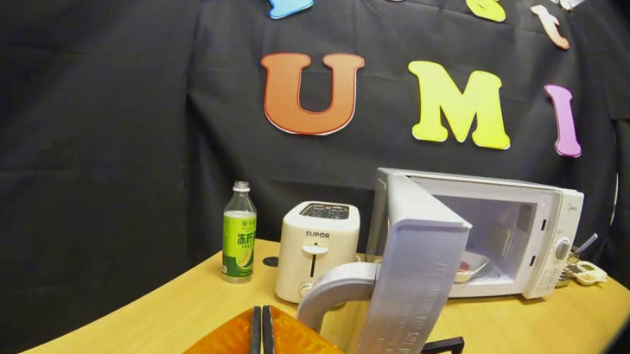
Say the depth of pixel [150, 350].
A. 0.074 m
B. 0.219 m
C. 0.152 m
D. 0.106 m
B.
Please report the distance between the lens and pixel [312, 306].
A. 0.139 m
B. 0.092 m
A.
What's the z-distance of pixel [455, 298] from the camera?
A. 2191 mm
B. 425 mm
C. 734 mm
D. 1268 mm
B.
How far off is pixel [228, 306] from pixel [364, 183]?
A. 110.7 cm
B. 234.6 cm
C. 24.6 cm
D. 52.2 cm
D.
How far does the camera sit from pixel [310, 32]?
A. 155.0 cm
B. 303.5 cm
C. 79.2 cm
C.
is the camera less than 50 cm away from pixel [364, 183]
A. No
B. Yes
A.
